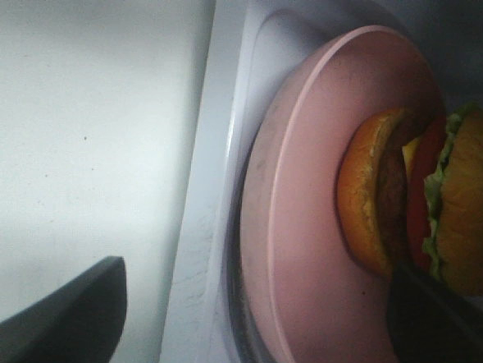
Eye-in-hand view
Suppose the image is cut down the middle and the two halves trade places. Would the part of the pink plate located at <317, 305> then sit in the left-hand half?
Yes
Which way should the gripper move sideways to back away from the burger located at <430, 189>, right or left, from the camera's view?
Left
